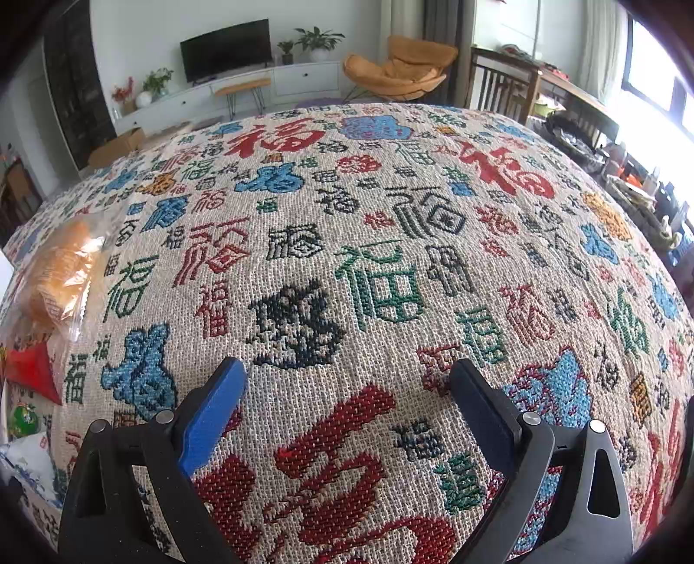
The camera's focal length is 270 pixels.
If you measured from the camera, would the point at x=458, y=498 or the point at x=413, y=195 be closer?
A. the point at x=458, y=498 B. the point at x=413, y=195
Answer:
A
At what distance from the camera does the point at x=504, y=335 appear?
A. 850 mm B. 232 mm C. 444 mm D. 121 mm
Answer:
D
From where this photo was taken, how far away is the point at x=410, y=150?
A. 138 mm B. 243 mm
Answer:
B
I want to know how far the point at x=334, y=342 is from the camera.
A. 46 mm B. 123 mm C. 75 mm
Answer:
B
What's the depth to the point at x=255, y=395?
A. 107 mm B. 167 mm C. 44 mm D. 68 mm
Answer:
A
